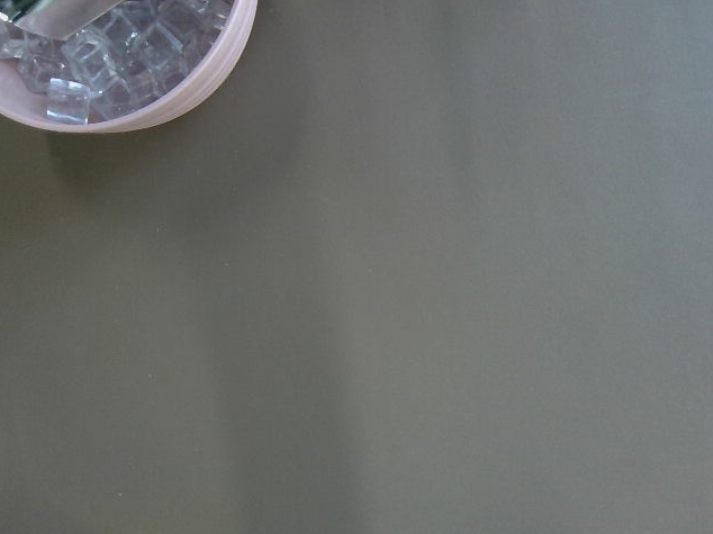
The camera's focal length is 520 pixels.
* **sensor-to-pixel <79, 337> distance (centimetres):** 38.8
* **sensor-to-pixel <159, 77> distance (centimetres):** 31.8
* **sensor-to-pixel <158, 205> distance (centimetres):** 37.5
